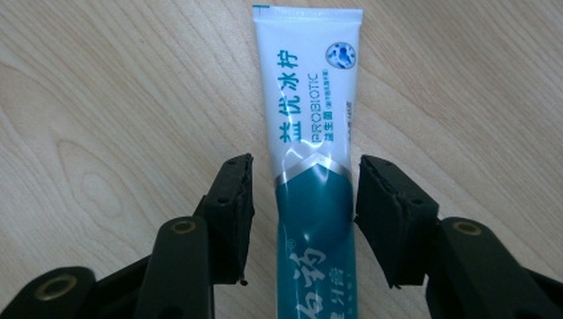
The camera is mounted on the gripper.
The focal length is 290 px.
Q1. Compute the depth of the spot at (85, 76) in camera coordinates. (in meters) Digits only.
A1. 0.132

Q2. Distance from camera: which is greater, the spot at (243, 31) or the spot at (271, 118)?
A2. spot at (243, 31)

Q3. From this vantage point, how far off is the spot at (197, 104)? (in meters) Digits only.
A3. 0.129

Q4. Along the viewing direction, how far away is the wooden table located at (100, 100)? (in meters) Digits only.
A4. 0.131

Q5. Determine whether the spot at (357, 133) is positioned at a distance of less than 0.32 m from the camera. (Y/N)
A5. Y

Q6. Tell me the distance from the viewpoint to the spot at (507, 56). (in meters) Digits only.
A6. 0.127

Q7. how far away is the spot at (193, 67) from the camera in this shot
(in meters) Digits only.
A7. 0.131

